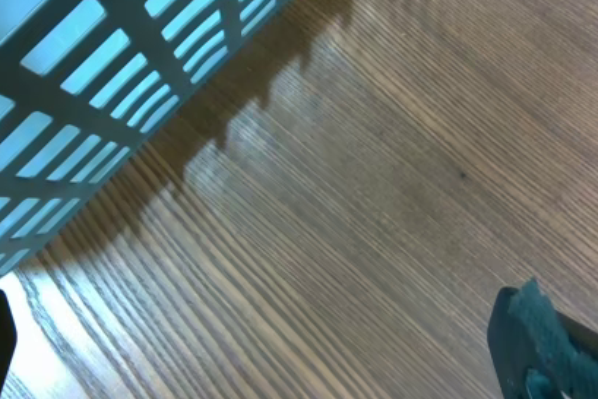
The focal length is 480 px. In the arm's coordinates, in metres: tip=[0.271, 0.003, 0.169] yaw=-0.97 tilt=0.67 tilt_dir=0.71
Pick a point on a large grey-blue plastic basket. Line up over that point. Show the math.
Large grey-blue plastic basket: pixel (16, 15)
Spot straight below the gripper: (279, 274)
Gap right in the picture: about -0.057 m
Gap up in the picture: about 0.067 m
Picture right, in the arm's axes = (cos(yaw), sin(yaw)) = (cos(-0.97), sin(-0.97)) = (0.565, -0.825)
Picture up, in the arm's axes = (-sin(yaw), cos(yaw)) = (0.825, 0.565)
Move = gap right * picture right + gap up * picture up = -0.057 * (0.565, -0.825) + 0.067 * (0.825, 0.565) = (0.023, 0.085) m
New position = tip + move = (0.271, 0.003) + (0.023, 0.085) = (0.294, 0.088) m
Length of the move = sqrt(0.023^2 + 0.085^2) = 0.088 m
Lined up to begin with (within 0.02 m)? 0.088 >= 0.02, so no
